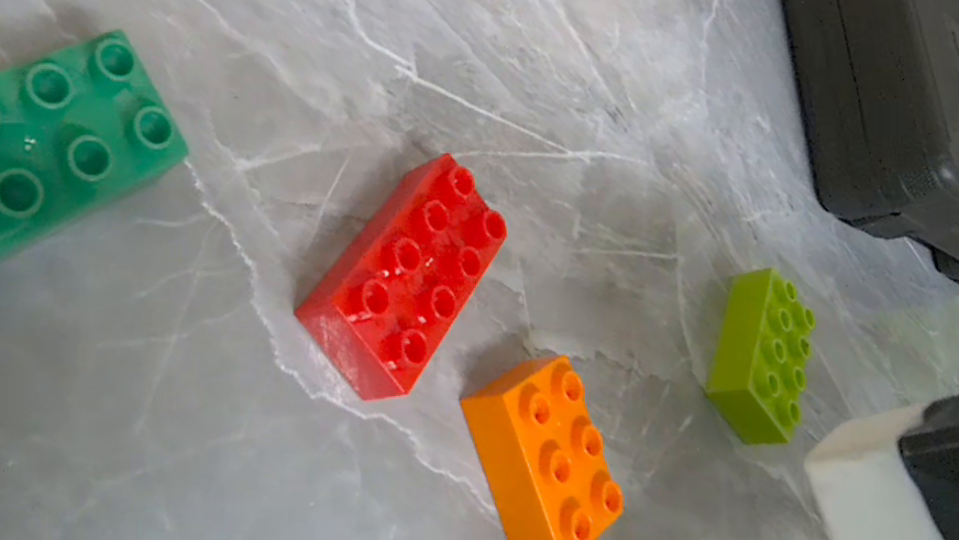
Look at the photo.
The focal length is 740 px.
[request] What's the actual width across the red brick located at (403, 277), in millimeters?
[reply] Close to 35 mm.
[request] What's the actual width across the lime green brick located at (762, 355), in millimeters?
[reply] Close to 41 mm.
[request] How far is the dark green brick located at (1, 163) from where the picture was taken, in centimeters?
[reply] Its depth is about 14.7 cm.
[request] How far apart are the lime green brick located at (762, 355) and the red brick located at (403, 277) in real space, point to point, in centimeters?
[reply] Approximately 18.7 cm.
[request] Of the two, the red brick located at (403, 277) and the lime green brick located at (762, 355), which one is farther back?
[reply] It would be the lime green brick.
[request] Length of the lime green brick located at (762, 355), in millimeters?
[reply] Somewhere around 71 mm.
